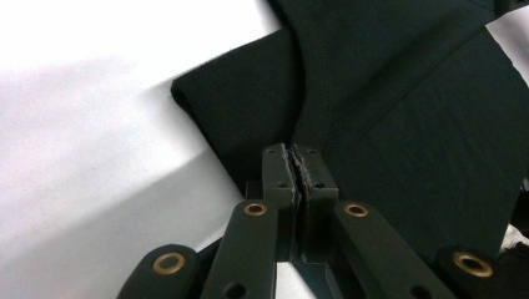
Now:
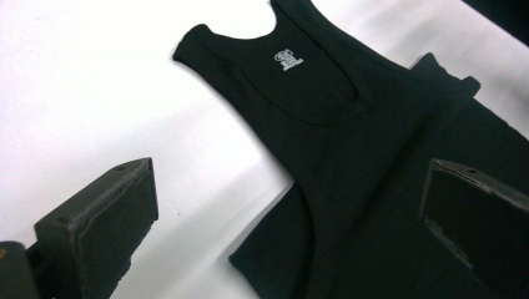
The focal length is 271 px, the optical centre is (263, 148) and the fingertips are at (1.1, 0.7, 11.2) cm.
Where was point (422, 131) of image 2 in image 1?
[434, 35]
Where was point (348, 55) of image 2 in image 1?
out of view
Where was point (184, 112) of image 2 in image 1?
out of view
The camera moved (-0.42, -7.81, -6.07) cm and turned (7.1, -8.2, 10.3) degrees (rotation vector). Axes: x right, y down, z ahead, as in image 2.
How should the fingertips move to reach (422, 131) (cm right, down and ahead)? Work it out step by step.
Same point in image 1: (434, 35)
Lens distortion: small
With the camera's turn undone = (434, 35) rotated by (-7.1, 8.2, -10.3) degrees = (460, 30)
Shift in y = 30 - 131 = -101 px
Pixels from centre = 30 - 148 = -118 px
Depth = (focal length * move down - pixels from centre * move ahead) / shift = (271 * (-7.81) - (-118) * (-6.07)) / (-101) = (-2116.51 - 716.26) / (-101) = -2832.77 / (-101) = 28.0 cm
Right of the camera ≈ 16.6 cm
Down from the camera ≈ -1.8 cm
Offset = (right, down, depth) - fingertips = (16.6, -1.8, 28.0) - (1.1, 0.7, 11.2) = (15.5, -2.5, 16.8) cm
Would closing now pinch that exact spot? no
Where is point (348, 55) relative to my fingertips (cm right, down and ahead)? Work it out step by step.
Same point in image 1: out of view, so can't triangulate
Depth ≈ 32.3 cm
Right of the camera ≈ 10.3 cm
Down from the camera ≈ -11.2 cm
Offset = (right, down, depth) - fingertips = (10.3, -11.2, 32.3) - (1.1, 0.7, 11.2) = (9.2, -11.9, 21.1) cm
Would closing now pinch that exact spot? no
